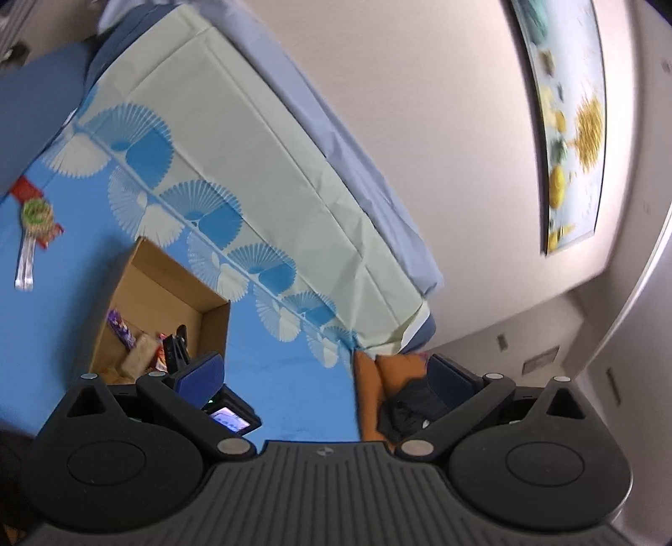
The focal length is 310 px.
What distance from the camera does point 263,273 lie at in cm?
107.0

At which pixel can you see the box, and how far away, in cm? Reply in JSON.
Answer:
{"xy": [143, 273], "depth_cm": 64.0}

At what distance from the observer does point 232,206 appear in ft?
2.784

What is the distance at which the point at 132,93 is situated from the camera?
1.730 ft

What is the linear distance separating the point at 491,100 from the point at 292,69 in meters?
0.666

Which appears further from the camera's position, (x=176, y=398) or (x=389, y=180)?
(x=389, y=180)

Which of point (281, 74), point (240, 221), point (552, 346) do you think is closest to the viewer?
point (281, 74)

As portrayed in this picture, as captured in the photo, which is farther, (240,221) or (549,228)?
(549,228)

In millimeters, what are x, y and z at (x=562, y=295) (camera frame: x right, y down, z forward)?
(2530, 158, 2692)

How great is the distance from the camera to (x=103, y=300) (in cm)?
47.4

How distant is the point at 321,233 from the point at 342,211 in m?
0.102

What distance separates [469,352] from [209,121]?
3.137m

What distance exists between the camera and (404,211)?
1154 millimetres

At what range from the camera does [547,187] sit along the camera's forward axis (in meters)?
1.093

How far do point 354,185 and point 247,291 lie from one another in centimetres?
49.0

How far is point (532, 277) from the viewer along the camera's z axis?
1.690m

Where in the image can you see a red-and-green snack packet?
[36,214]

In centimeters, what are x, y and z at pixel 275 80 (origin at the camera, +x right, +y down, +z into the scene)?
(-13.2, -49.2, 64.9)

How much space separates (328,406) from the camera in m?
1.183
